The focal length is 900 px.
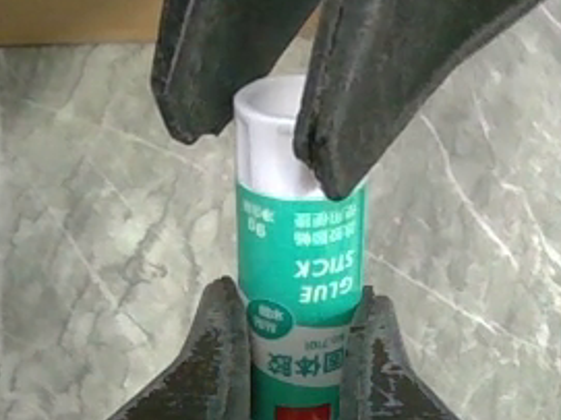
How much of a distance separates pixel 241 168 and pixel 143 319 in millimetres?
145

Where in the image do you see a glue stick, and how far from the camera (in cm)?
[303,249], 12.4 cm

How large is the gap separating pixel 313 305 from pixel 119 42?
19.7 centimetres

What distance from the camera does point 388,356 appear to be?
10.9 cm

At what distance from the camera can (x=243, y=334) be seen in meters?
0.121

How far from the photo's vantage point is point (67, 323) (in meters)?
0.251

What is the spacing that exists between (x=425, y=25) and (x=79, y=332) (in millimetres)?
169

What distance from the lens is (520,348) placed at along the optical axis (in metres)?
0.324

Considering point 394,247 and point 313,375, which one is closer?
point 313,375

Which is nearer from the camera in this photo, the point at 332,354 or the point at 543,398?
the point at 332,354

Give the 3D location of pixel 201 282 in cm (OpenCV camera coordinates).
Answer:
(-2.3, 2.2, 27.6)

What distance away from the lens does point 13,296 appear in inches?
9.76

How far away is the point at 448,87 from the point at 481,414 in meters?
0.139

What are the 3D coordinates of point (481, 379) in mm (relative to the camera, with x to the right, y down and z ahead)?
(71, 60, 309)

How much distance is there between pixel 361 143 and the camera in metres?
0.111

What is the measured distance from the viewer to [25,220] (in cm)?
25.9

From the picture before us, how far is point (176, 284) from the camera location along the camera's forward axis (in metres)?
0.272
